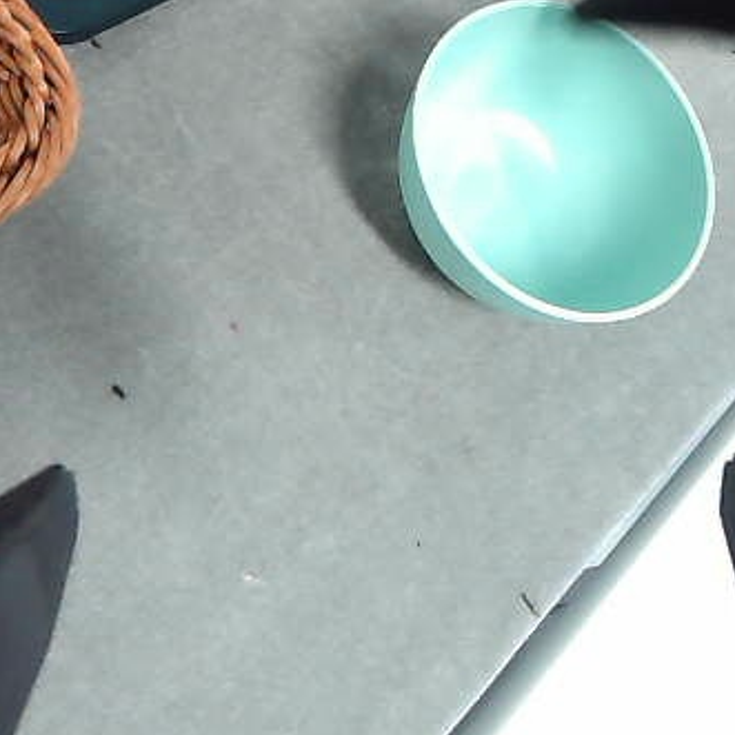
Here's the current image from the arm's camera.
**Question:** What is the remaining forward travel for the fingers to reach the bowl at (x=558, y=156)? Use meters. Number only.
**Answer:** 0.29

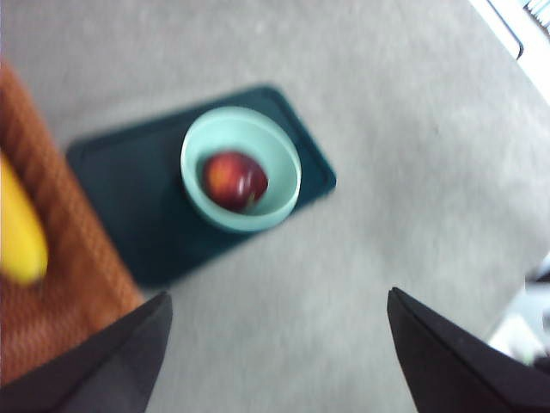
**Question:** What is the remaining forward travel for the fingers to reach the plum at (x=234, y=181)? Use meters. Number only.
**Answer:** 0.26

